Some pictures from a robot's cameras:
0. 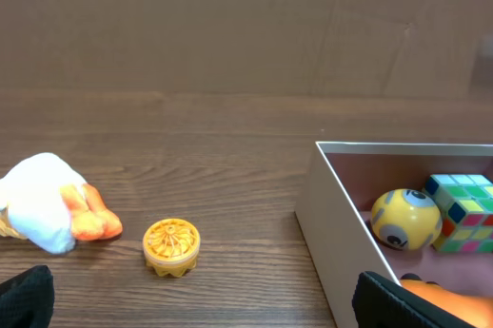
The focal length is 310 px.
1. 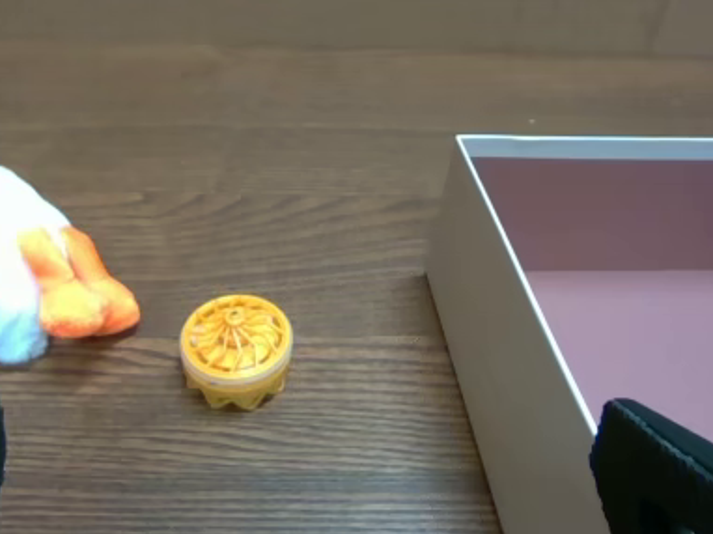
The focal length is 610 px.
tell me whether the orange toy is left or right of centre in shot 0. Right
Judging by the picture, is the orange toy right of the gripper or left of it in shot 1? Left
